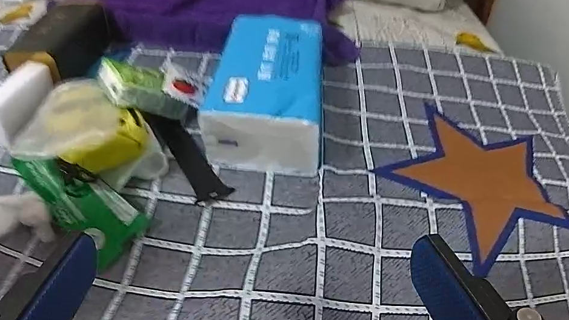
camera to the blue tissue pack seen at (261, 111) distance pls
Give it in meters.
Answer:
About 0.263 m from the camera.
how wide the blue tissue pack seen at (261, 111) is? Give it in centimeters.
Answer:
I'd put it at 8.5 cm.
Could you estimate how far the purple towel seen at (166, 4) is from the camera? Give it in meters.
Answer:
Estimated at 0.507 m.
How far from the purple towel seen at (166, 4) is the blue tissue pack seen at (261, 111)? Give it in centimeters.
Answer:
Just about 32.2 cm.
